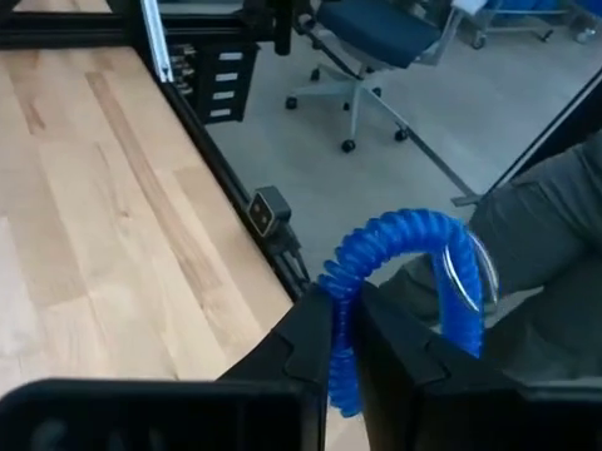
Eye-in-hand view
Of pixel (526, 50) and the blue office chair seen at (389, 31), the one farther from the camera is pixel (526, 50).
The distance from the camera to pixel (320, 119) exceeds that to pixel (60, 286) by 1.9 m.
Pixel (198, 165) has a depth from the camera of 0.6 m.
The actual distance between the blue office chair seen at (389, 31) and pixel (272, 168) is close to 0.8 m.
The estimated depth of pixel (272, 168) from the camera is 1.9 m.
